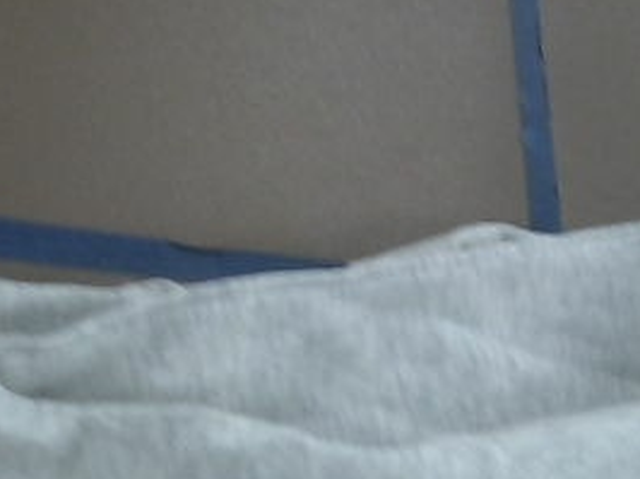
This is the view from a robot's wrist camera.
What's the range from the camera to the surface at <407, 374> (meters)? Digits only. 0.262
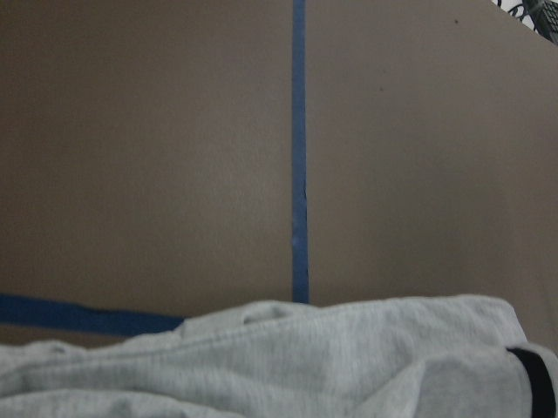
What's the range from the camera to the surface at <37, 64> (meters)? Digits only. 0.186
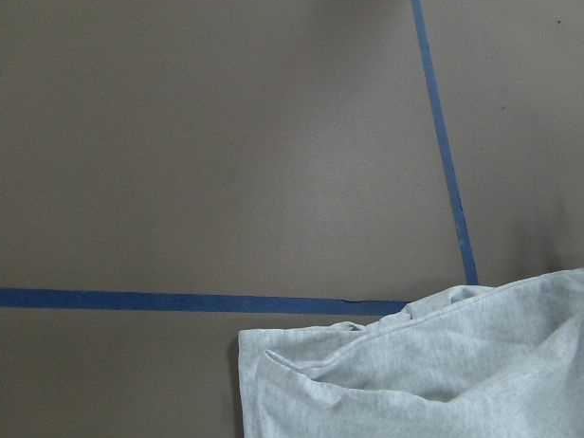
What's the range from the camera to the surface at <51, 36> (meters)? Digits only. 0.297
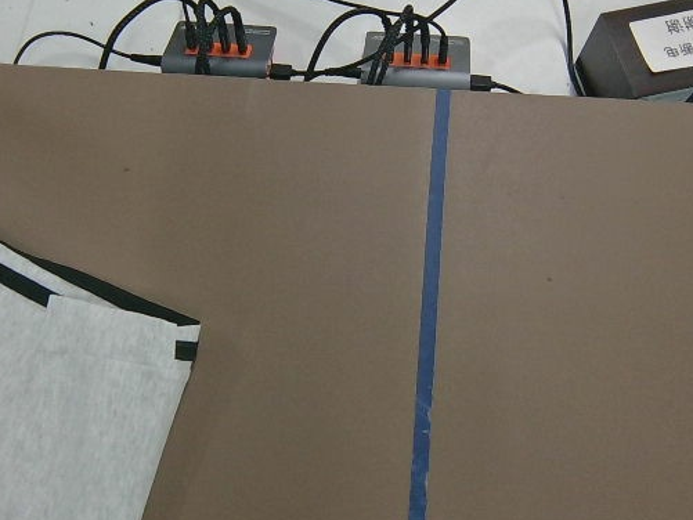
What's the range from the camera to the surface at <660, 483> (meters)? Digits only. 0.371
